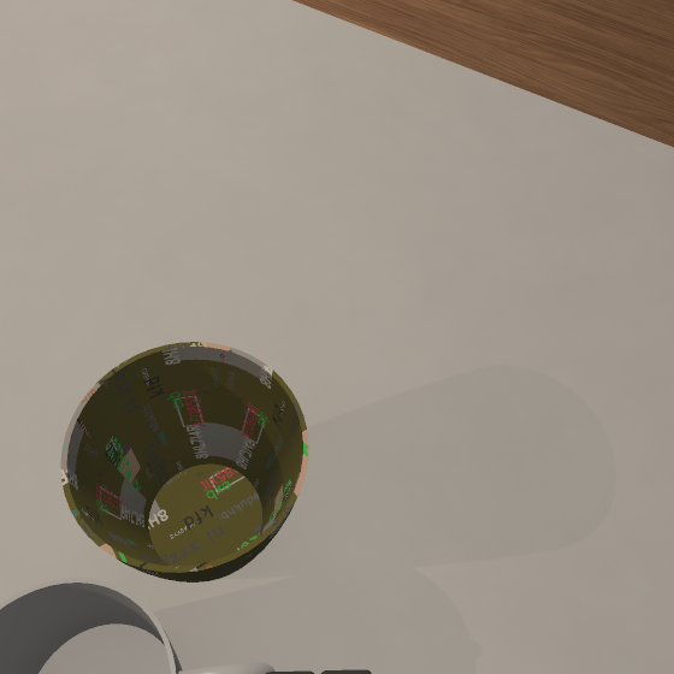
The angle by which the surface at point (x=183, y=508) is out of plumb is 90°.
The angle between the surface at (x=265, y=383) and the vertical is 4°.
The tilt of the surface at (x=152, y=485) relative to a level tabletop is 79°.
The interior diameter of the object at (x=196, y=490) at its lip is 3 inches.
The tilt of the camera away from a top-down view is 31°.
